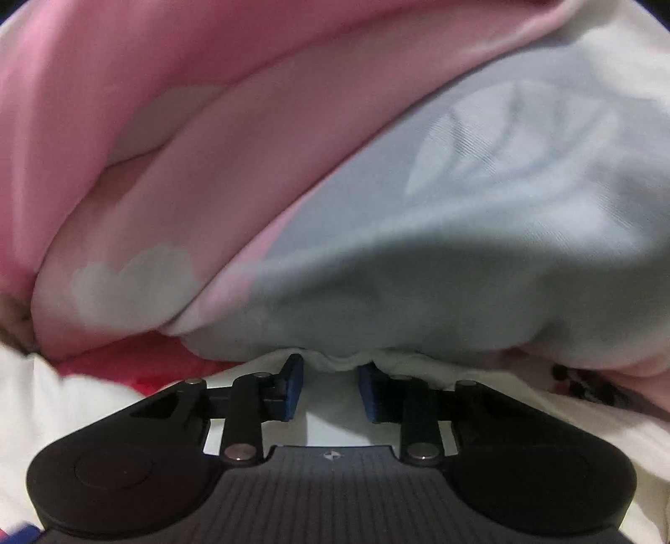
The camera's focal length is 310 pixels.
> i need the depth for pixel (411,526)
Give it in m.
I'd say 0.039 m.
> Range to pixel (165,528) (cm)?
Looks like 3.3 cm.
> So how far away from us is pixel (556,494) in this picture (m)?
Looks like 0.038 m.
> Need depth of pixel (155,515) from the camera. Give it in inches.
Pixel (155,515) sits about 1.4 in away.
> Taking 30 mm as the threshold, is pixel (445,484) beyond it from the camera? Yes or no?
yes
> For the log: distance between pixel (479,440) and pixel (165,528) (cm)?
~6.5 cm
